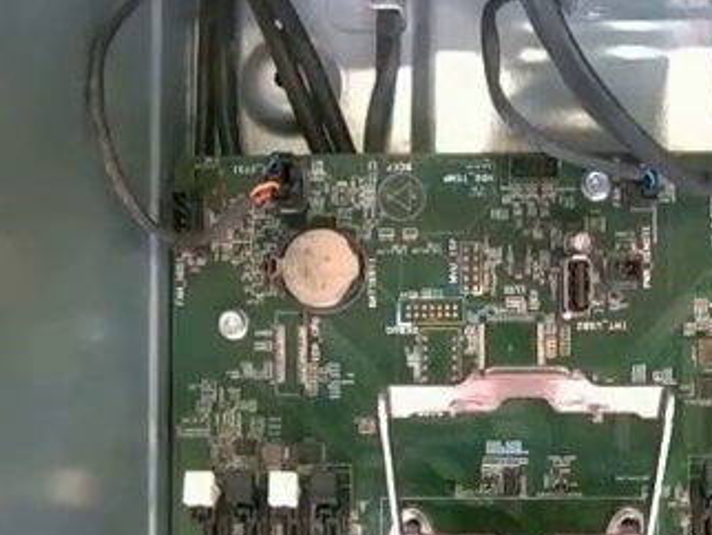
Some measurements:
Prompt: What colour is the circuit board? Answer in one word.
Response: Green

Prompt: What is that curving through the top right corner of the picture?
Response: It is a thick dark cable.

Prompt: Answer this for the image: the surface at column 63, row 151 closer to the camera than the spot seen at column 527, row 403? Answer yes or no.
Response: Yes

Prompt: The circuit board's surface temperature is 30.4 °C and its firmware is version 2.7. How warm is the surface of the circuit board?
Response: 30.4 °C

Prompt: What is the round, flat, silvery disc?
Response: a coin cell battery

